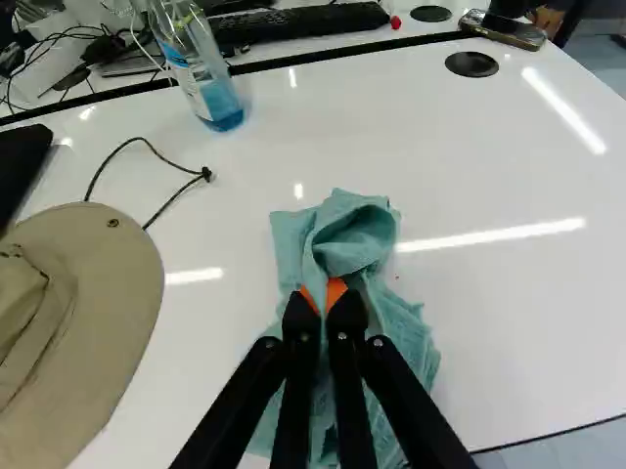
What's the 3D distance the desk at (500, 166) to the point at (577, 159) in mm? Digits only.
102
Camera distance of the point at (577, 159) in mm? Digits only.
290
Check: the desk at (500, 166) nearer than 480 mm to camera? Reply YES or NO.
YES
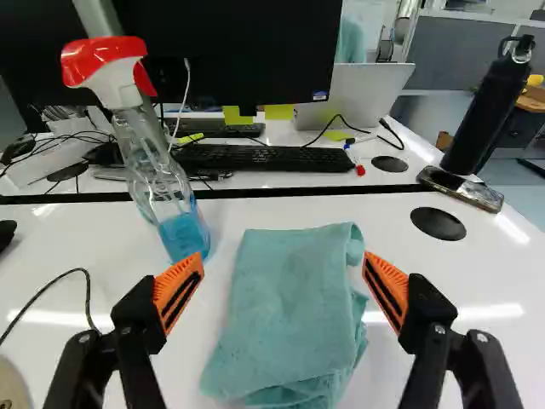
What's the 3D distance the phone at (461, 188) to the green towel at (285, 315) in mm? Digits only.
477
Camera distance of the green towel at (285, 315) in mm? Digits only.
208
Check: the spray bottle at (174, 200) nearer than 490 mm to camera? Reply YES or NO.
YES
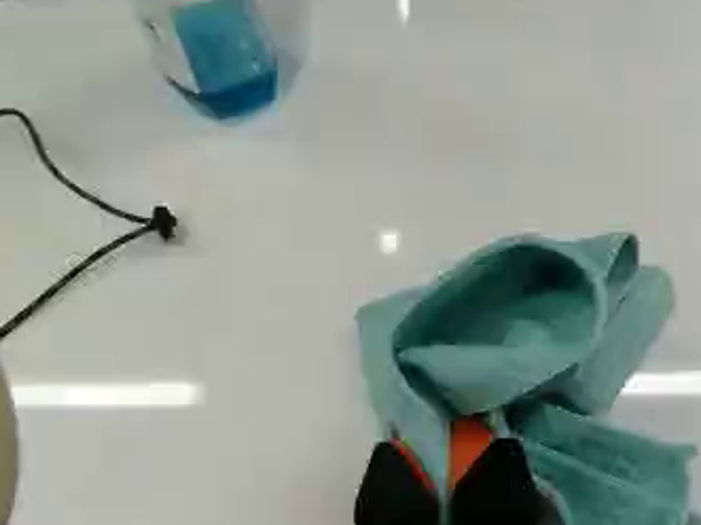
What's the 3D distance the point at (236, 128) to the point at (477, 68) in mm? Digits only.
174
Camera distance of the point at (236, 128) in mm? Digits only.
368
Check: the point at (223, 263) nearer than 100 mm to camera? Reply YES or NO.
NO
